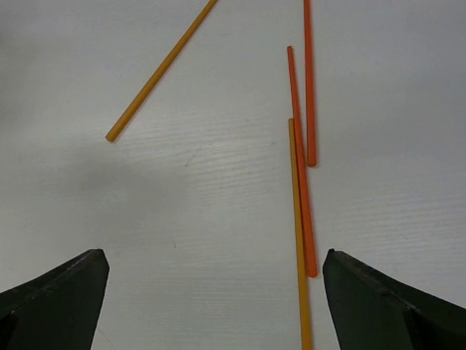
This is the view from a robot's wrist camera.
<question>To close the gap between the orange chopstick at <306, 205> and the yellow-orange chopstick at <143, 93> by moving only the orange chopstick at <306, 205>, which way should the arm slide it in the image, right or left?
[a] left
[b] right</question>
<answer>a</answer>
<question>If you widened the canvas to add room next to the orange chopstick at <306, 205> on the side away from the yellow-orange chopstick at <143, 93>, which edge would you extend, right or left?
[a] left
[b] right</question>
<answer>b</answer>
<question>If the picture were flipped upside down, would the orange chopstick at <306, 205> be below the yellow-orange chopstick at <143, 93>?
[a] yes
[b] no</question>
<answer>b</answer>
